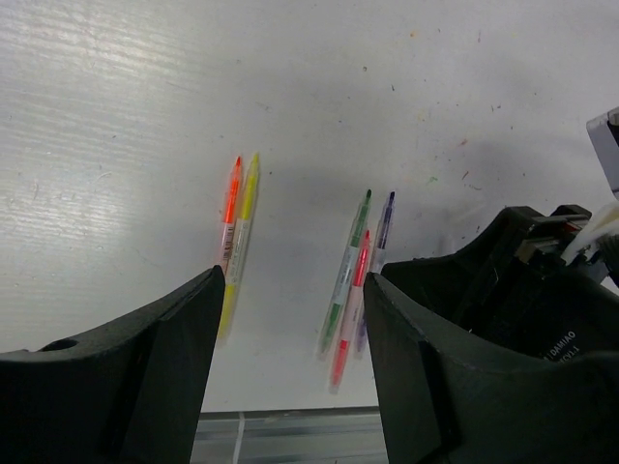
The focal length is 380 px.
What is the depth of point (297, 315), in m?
0.304
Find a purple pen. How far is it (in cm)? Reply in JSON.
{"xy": [388, 212], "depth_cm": 30.3}
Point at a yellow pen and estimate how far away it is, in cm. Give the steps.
Location: (246, 215)
Opposite edges: (221, 337), (257, 154)
Size in the image = sqrt((257 - 221)**2 + (337 - 154)**2) = 187 px
True size ~ 14.0 cm
Distance = focal length * true size / size in the image = 380 * 14.0 / 187 = 28.4 cm
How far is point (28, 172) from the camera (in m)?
0.224
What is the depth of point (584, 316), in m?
0.168
